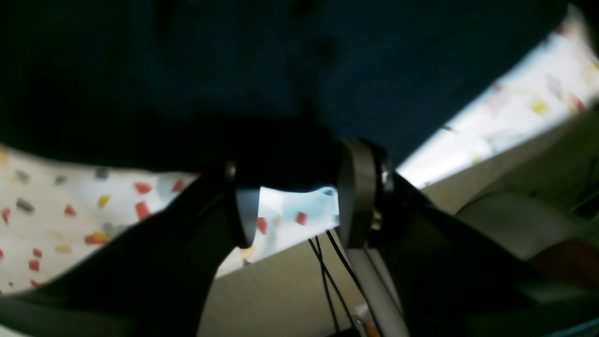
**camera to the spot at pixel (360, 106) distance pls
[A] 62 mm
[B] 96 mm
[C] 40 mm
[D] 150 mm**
D

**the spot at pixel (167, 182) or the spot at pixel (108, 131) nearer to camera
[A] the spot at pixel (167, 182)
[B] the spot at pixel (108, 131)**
B

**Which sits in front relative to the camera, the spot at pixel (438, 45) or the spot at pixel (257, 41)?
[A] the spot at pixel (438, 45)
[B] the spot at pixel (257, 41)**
B

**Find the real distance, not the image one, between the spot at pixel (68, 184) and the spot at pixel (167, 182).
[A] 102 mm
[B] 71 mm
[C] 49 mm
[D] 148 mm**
C

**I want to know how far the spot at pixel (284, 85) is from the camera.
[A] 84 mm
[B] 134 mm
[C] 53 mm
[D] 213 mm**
B

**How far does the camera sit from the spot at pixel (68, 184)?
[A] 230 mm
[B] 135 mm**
B

